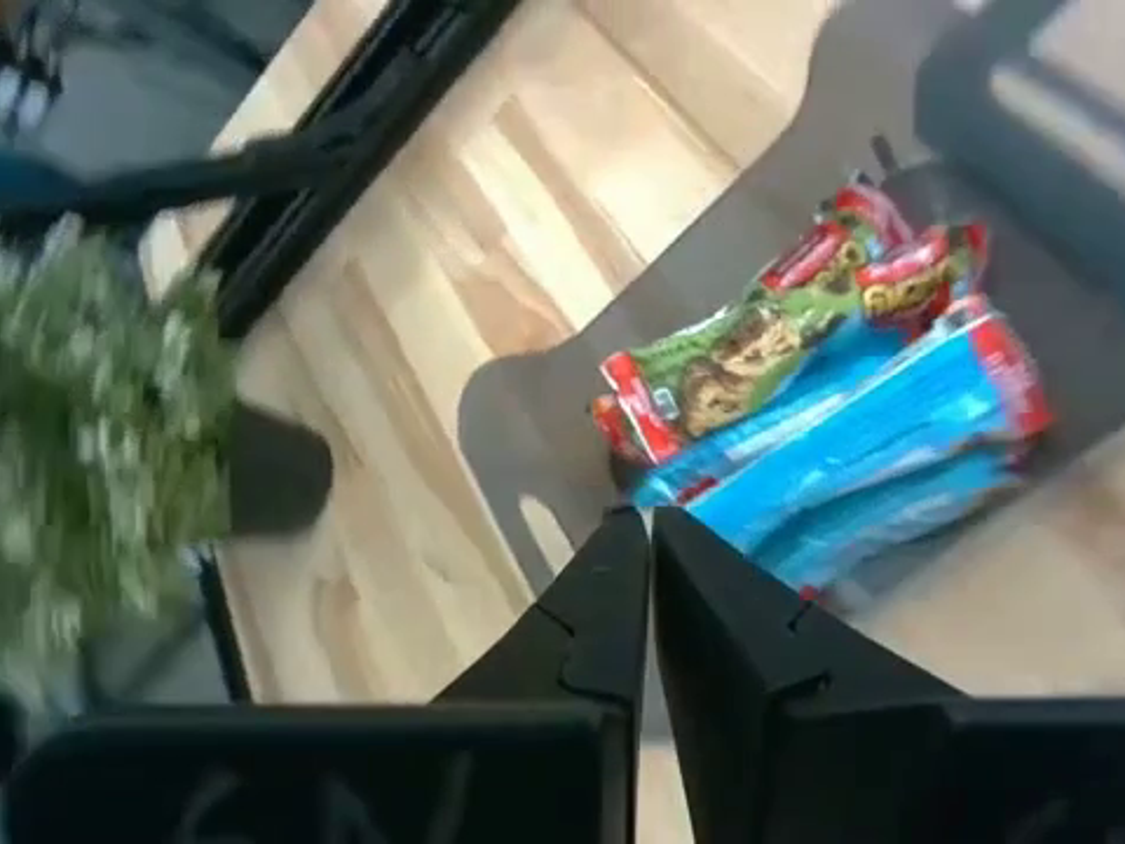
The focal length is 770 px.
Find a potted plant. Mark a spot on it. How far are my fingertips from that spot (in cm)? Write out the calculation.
Where the fingertips would meet: pixel (664, 546), depth ≈ 10.9 cm
Potted plant: pixel (55, 448), depth ≈ 26.9 cm
Ahead = object depth − fingertip depth = 26.9 − 10.9 = 16.0 cm
Right of the fingertips ≈ -20.0 cm
Down from the fingertips ≈ -0.7 cm
Distance = √(ahead² + right² + down²) = √(16.0² + (-20.0)² + (-0.7)²) = 25.6 cm
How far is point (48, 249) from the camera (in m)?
0.31
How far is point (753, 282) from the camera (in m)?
0.27
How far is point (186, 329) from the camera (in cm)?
29.3
